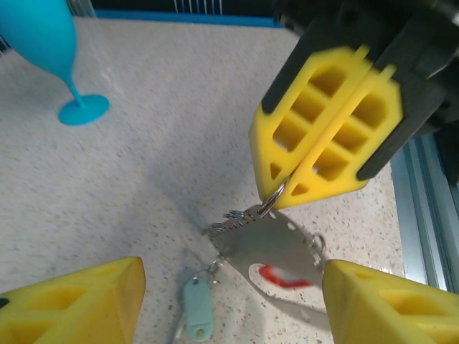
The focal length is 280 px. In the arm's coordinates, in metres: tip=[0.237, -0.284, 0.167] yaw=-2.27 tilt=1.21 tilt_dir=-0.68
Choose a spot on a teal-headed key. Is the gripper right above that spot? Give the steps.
Teal-headed key: pixel (195, 309)
Where the gripper would land: below the picture
Offset right in the picture ≈ -0.040 m
Offset up in the picture ≈ 0.033 m
Picture right, in the arm's axes = (cos(yaw), sin(yaw)) = (cos(-2.27), sin(-2.27)) = (-0.644, -0.765)
Picture up, in the arm's axes = (-sin(yaw), cos(yaw)) = (0.765, -0.644)
Move = offset right * picture right + offset up * picture up = -0.040 * (-0.644, -0.765) + 0.033 * (0.765, -0.644) = (0.051, 0.009) m
Target = tip + move = (0.237, -0.284) + (0.051, 0.009) = (0.288, -0.275) m
Distance to move = sqrt(0.051^2 + 0.009^2) = 0.052 m
Lined up (within 0.02 m)? 0.052 >= 0.02, so no
